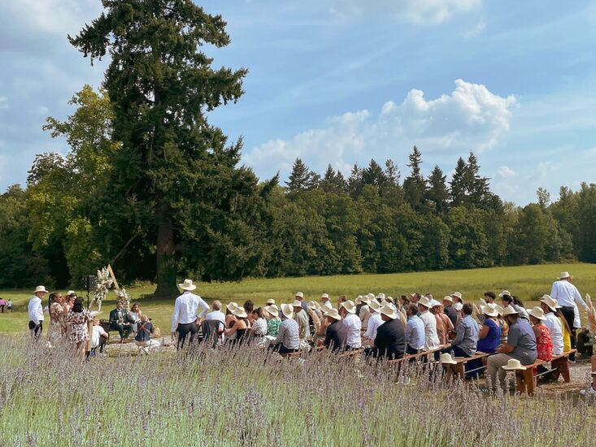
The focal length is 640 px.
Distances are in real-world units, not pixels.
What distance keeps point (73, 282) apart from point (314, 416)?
161ft

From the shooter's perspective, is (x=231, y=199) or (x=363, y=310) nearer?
(x=363, y=310)

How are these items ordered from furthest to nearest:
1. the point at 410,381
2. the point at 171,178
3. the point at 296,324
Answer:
the point at 171,178, the point at 296,324, the point at 410,381

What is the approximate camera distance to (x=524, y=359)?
30.7 ft

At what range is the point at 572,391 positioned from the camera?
9416 mm

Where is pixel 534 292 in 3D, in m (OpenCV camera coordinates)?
(12.05, 3.55, 31.91)

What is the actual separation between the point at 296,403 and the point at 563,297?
8555 mm

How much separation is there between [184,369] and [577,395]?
5554 millimetres

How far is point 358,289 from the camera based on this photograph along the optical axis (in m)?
42.8

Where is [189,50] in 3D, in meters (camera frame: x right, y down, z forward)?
(-5.90, -9.47, 35.05)

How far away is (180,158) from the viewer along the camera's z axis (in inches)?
1325

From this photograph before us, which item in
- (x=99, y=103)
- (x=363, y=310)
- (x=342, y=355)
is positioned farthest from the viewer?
(x=99, y=103)

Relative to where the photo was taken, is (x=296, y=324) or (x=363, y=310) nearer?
(x=296, y=324)

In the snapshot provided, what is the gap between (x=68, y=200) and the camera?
4490cm

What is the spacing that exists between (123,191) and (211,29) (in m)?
10.2

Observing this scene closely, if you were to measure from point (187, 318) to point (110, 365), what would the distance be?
531 cm

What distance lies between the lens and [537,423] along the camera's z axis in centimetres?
461

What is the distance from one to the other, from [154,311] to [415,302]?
15814 mm

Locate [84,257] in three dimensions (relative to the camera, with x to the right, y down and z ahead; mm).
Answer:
(-14739, 2284, 45737)

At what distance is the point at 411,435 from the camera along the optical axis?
4.90m

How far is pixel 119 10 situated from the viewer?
34295 millimetres

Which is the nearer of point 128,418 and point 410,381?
point 128,418

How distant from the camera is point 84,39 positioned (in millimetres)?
35700
